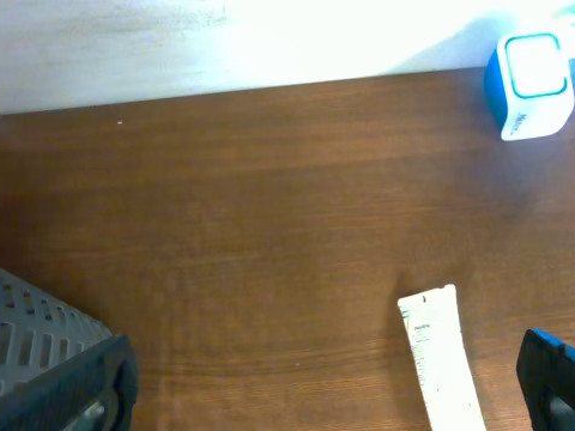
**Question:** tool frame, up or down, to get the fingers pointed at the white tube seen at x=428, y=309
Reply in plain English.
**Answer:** Go down.

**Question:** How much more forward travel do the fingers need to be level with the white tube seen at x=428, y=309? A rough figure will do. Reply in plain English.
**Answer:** I'd say 28 centimetres.

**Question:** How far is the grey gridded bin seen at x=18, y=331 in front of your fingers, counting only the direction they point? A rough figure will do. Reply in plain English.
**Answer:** Around 14 centimetres to go.

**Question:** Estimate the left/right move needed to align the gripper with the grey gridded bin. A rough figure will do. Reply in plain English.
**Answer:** Roughly 23 centimetres to the left.

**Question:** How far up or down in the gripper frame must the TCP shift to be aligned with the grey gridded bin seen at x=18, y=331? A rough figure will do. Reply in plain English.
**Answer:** Go 13 centimetres down.

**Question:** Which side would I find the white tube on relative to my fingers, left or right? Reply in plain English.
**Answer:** My answer: right.

